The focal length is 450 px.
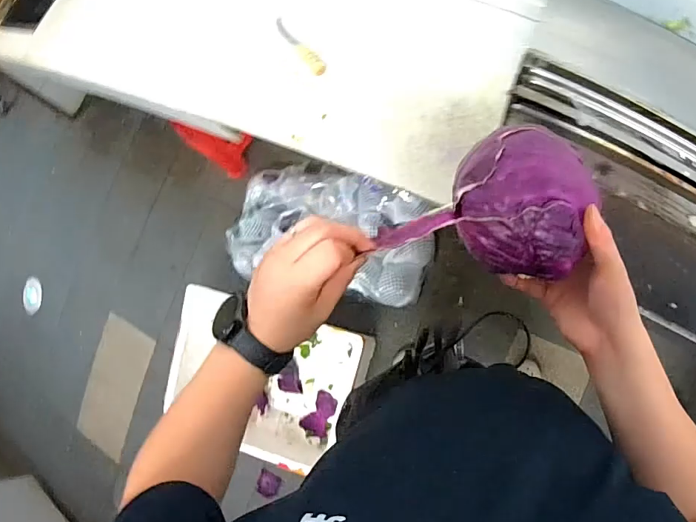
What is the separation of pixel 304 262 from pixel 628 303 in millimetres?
266

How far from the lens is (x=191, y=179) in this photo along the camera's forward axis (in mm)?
1847

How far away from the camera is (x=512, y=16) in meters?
0.77

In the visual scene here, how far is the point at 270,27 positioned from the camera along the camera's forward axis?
874mm

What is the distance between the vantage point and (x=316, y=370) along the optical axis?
1504 millimetres

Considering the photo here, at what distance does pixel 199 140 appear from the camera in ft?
5.92

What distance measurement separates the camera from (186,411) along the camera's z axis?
14.47 inches

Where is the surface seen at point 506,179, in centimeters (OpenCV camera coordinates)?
(11.7, -6.1, 31.9)

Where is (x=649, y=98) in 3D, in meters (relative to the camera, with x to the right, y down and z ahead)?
(0.453, -0.258, 0.548)

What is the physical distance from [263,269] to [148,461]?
21.2 centimetres

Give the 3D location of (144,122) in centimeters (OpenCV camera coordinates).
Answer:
(-100.0, -67.3, 198.2)

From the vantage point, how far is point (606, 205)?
21.93 inches

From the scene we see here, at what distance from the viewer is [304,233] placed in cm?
35.5

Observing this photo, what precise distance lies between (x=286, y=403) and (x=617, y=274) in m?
1.33

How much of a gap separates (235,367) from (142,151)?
190.9 cm

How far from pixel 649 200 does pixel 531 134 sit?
0.35 metres

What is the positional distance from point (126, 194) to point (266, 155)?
72.2cm

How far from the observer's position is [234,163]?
172.5 centimetres
